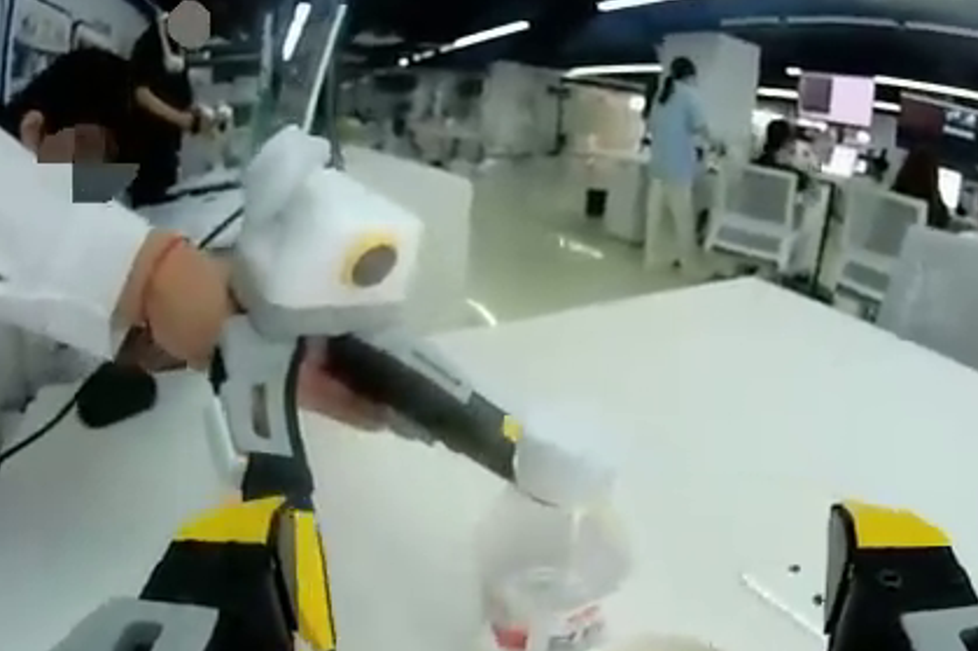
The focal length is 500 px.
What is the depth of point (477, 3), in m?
4.796
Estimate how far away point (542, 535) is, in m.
0.148
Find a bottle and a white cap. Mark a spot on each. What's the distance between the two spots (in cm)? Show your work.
Bottle: pixel (556, 558), depth ≈ 14.7 cm
White cap: pixel (566, 465), depth ≈ 14.2 cm
Gap across the image ≈ 3.7 cm
Depth gap = 14.7 - 14.2 = 0.5 cm
Total distance = √(gap across the image² + depth gap²) = √(3.7² + 0.5²) = 3.7 cm
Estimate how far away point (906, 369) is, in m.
0.568
